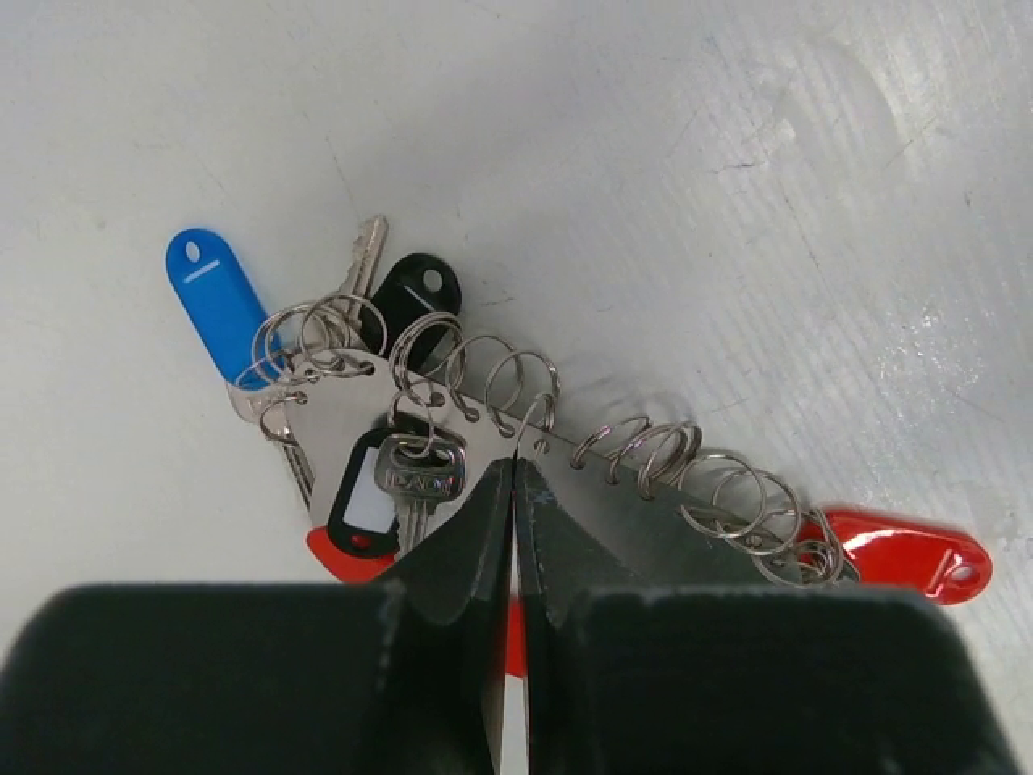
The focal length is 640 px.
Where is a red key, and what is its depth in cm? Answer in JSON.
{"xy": [938, 561], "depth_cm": 16.4}
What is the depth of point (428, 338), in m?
0.17
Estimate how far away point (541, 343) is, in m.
0.17
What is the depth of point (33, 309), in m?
0.20
